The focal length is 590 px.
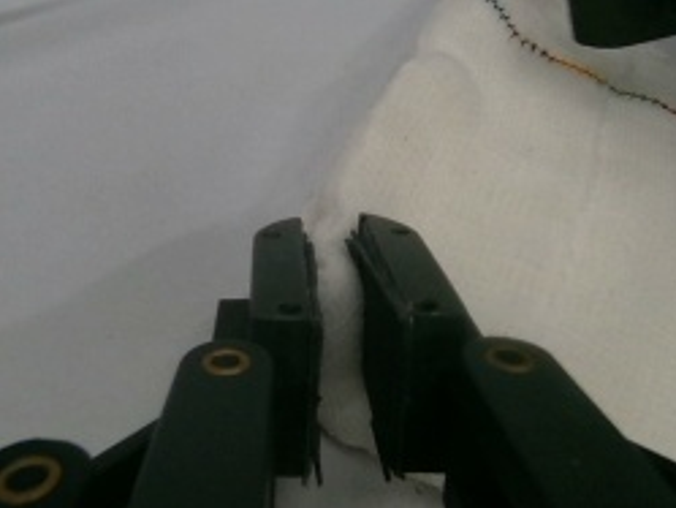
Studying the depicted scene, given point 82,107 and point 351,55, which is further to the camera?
point 351,55

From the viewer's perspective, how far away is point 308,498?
10.1 centimetres

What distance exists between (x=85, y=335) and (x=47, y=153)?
0.041m

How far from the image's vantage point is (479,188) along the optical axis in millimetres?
116

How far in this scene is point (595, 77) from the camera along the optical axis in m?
0.149

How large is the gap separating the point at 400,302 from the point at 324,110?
0.265 ft

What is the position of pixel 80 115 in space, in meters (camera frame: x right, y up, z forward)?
(-0.056, 0.030, 0.122)

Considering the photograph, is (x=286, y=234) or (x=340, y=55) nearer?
(x=286, y=234)

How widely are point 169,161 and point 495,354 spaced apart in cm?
8.3

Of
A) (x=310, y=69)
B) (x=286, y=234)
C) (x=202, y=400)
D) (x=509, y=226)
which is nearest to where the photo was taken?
(x=202, y=400)

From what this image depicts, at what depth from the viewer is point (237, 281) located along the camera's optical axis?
115 millimetres

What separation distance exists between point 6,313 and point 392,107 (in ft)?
0.265

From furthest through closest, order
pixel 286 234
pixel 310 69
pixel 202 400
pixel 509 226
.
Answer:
1. pixel 310 69
2. pixel 509 226
3. pixel 286 234
4. pixel 202 400

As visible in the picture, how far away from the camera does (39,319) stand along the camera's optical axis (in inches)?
3.95

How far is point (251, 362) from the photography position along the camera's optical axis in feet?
0.214

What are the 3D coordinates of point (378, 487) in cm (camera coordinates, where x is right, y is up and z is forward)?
(0.7, -3.9, 10.2)

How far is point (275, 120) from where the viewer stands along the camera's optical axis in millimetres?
137

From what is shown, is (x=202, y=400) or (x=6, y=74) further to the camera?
(x=6, y=74)

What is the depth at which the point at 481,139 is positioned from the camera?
0.123 meters

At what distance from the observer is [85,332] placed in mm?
102

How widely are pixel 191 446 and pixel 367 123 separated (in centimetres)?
7.4

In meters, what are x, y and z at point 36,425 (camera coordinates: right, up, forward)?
(-0.050, -0.028, 0.093)
